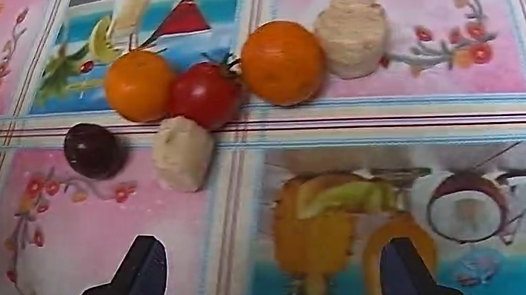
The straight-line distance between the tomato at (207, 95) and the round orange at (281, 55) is 3.5 centimeters.
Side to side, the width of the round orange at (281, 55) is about 3.5 centimeters.
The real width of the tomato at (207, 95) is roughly 3.1 centimeters.
